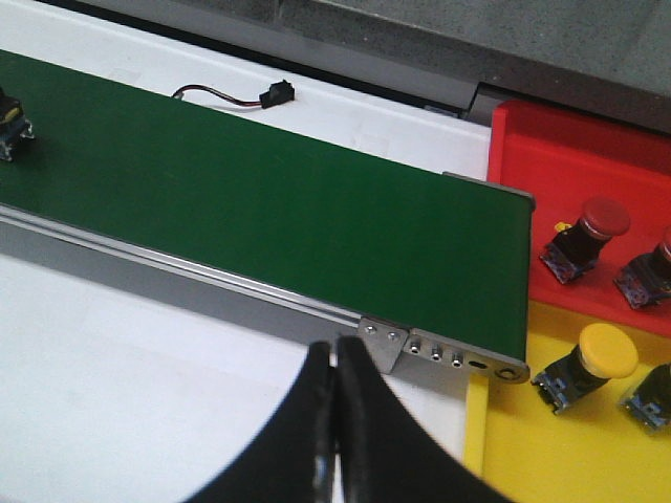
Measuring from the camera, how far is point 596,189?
53.7 centimetres

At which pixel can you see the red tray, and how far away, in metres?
[545, 147], 0.564 metres

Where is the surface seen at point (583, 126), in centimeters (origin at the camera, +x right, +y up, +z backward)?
(26.2, 11.8, -54.3)

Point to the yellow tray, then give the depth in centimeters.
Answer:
(503, 441), 37.0 centimeters

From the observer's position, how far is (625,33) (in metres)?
0.551

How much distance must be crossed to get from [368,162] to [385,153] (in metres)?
0.112

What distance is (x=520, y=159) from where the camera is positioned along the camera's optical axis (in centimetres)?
55.1

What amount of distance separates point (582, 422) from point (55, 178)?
426 mm

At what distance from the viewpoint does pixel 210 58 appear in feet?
1.956

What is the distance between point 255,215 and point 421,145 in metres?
0.239

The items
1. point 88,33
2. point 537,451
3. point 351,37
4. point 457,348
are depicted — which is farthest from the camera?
point 88,33

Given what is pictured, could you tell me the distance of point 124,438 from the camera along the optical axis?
343 mm

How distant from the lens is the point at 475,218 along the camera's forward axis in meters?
0.404

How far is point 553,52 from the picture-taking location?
510mm

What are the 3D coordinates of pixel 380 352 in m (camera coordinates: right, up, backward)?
(0.034, -0.080, -0.366)

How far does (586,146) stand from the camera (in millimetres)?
559

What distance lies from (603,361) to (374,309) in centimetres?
14.9

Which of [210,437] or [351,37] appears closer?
[210,437]

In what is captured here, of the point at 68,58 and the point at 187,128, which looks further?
the point at 68,58

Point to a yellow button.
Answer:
(587, 362)
